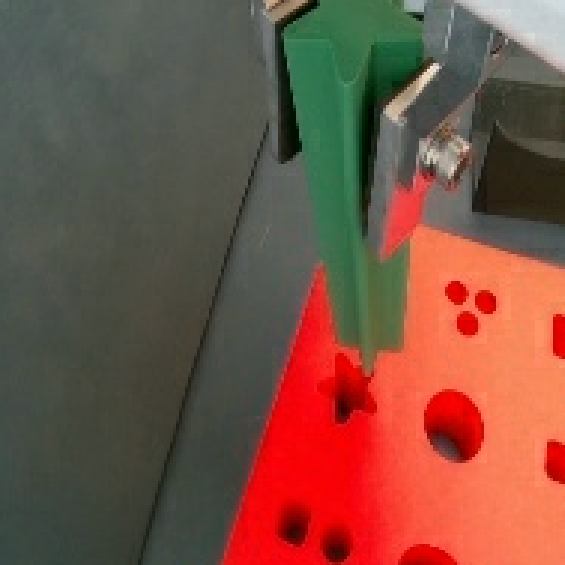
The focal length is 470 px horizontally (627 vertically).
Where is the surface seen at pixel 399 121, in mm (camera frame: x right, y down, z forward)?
(28, -29, 112)

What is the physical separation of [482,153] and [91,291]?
0.354 m

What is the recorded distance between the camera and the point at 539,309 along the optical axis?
12.09 inches

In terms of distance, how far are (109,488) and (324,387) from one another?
143 millimetres

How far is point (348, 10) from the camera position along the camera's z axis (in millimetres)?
131

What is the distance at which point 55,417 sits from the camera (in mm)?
286

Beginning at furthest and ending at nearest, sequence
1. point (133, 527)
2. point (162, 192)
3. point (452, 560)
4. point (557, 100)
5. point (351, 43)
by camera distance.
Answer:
point (557, 100) → point (162, 192) → point (133, 527) → point (452, 560) → point (351, 43)

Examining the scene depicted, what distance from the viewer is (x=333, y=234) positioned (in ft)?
0.540

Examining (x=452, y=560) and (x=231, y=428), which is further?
(x=231, y=428)

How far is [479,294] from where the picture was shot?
0.319 meters

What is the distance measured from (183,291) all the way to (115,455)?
104mm

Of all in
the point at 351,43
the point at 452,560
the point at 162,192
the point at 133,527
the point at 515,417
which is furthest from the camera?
the point at 162,192

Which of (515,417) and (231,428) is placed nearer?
(515,417)

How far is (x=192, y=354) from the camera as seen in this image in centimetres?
36.2

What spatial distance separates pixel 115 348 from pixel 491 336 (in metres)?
0.251

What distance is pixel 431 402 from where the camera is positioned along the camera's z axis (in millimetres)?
290

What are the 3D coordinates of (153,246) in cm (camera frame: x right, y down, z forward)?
(-9.6, -2.0, 35.8)

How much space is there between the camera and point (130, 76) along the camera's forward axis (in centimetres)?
37.5

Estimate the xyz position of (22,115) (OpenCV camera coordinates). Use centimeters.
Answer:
(-16.9, -8.2, 31.1)

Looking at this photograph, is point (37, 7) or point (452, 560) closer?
point (452, 560)

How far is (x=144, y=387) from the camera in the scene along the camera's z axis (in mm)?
329

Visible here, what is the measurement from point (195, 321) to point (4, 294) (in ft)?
0.430

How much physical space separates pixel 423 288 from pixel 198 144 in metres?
0.213
